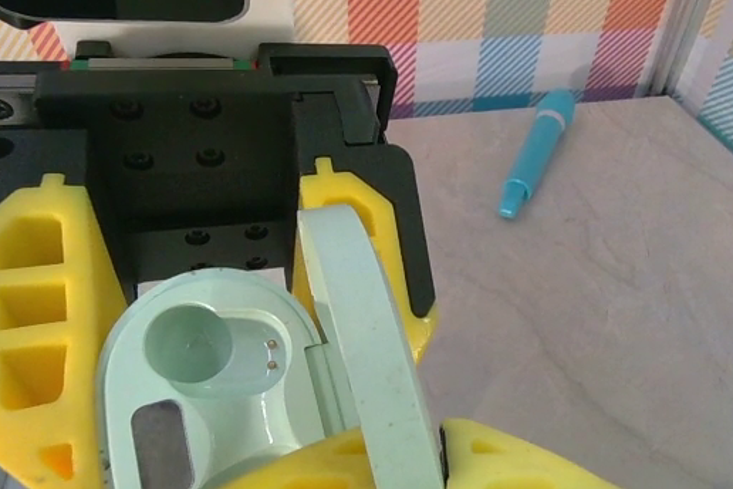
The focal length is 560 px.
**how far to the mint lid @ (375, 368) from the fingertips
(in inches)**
Looks like 1.2in.

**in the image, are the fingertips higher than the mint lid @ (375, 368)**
No.

